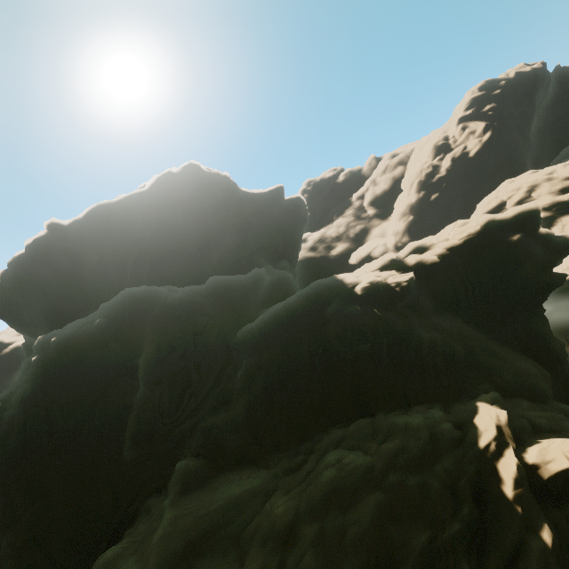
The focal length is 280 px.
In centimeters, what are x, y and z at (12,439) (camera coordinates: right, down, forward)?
(-1611, 920, 1688)

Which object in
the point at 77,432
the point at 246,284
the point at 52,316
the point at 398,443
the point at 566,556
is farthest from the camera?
the point at 52,316

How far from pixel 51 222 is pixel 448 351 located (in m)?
47.9

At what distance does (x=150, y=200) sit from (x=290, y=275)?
22.1 metres

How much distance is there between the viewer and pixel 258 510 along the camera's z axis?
13570mm

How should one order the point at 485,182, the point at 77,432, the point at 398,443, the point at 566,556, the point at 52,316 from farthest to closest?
the point at 485,182, the point at 52,316, the point at 77,432, the point at 398,443, the point at 566,556

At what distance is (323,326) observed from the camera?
20.2m

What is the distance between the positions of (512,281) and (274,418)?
20178mm

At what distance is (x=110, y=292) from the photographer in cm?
3809

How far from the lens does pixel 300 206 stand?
5434cm

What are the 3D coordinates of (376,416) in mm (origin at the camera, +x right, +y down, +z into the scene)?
(5306, 7614, 16406)

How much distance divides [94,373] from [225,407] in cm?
924

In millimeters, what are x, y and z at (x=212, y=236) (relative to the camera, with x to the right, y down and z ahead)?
(-10506, -7025, 41250)

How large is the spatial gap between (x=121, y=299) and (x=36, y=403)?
7934mm

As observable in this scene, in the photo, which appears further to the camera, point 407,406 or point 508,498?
point 407,406

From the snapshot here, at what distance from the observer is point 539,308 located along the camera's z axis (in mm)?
21672

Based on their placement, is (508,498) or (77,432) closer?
(508,498)

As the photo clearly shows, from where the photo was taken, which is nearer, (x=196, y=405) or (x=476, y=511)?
(x=476, y=511)

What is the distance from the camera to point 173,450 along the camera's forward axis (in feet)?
67.0

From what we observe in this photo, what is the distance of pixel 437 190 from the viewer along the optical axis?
208 feet

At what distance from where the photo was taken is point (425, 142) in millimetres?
76188

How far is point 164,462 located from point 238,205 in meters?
35.7

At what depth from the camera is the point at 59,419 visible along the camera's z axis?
17750 mm
